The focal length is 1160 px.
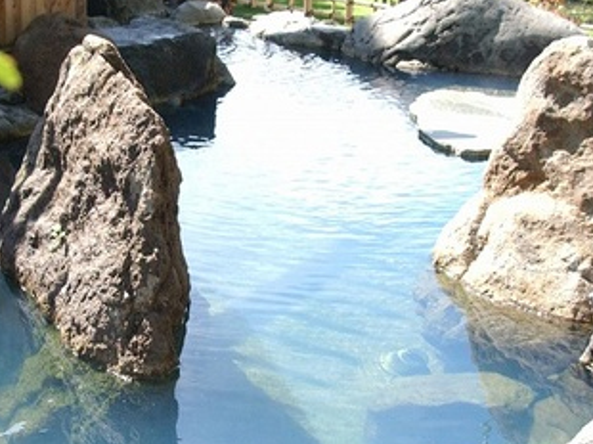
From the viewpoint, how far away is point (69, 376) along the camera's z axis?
23.0 feet

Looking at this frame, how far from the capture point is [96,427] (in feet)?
21.3

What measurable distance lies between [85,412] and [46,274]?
158 cm

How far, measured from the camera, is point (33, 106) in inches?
524

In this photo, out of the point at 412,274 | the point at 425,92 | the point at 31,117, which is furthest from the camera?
the point at 425,92

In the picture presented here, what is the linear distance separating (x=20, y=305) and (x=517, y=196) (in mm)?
3938

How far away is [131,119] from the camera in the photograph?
7348mm

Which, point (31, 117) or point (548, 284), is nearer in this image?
point (548, 284)

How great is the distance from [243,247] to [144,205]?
2.61m

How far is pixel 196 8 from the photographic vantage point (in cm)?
2196

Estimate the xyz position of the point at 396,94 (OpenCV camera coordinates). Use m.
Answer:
(1.44, -1.83, 16.93)

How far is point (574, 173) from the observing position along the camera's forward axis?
8933 mm

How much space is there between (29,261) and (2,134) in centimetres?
460

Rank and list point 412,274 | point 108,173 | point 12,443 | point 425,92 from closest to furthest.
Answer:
1. point 12,443
2. point 108,173
3. point 412,274
4. point 425,92

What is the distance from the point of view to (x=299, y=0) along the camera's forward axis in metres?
28.2

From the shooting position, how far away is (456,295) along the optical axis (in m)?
8.96

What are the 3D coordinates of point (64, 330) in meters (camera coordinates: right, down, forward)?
(-1.51, 0.70, 7.43)

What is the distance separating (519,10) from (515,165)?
10.2 meters

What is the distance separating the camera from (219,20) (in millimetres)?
22420

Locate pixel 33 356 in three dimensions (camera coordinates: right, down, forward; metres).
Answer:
(-1.68, 0.86, 7.28)

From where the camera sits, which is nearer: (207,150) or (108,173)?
(108,173)

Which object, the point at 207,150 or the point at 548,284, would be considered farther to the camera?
the point at 207,150

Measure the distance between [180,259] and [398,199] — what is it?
174 inches
